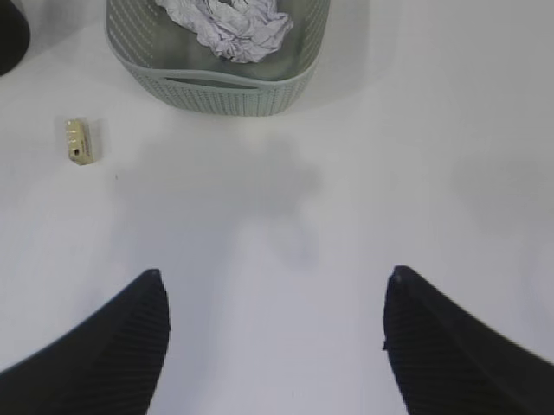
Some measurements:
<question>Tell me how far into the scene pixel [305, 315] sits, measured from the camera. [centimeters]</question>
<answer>33.4 cm</answer>
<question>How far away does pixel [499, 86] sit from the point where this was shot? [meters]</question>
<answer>0.387 m</answer>
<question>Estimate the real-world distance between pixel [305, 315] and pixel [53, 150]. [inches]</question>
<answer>9.7 in</answer>
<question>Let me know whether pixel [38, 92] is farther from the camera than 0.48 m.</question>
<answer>no</answer>
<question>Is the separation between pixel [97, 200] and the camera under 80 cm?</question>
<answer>yes</answer>
